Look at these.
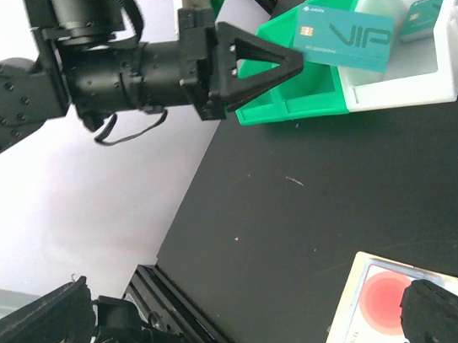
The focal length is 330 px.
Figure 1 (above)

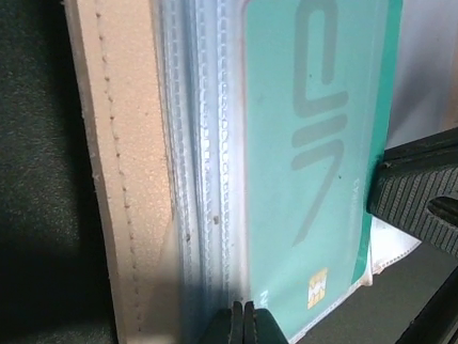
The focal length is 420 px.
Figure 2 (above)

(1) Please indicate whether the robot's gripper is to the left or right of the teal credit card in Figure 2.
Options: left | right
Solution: left
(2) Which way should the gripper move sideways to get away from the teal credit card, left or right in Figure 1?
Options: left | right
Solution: left
